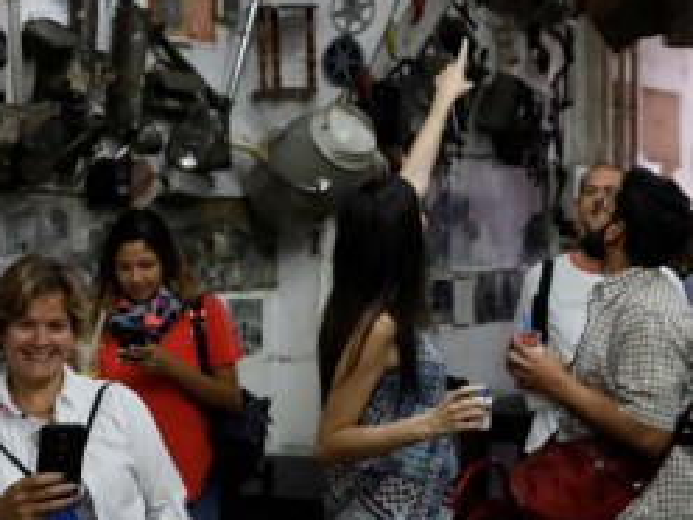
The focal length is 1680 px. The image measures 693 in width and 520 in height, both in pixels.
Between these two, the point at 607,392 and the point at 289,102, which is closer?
the point at 607,392

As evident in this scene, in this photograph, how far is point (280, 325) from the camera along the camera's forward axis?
6.51 metres

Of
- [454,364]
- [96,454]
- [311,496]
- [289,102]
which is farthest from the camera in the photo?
[454,364]

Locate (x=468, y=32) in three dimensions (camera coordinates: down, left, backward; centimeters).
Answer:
(-95, -50, -695)

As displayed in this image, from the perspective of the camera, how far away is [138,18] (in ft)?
18.0

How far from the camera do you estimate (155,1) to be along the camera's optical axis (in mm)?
5758

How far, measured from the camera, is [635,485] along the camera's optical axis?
372cm

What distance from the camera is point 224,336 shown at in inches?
183

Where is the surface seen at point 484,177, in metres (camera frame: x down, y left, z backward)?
(-0.40, -0.67, -8.08)

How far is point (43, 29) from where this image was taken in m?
5.11

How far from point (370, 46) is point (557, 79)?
7.63ft

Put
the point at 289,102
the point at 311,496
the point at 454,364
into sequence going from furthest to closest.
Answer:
the point at 454,364, the point at 289,102, the point at 311,496

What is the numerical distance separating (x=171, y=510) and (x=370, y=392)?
18.6 inches

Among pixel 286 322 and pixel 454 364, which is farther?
pixel 454 364

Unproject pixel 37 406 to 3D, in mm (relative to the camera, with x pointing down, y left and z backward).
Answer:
(289, 608, -3314)

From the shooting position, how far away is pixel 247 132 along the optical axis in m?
6.30

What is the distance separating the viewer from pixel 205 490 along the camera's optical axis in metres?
4.64

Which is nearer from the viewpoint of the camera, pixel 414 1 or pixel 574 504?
pixel 574 504

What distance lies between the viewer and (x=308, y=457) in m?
6.20

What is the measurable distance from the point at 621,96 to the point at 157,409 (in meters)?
5.43

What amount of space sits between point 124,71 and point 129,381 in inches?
50.8

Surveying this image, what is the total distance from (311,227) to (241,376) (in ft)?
2.09

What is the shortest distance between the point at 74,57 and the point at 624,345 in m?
2.25
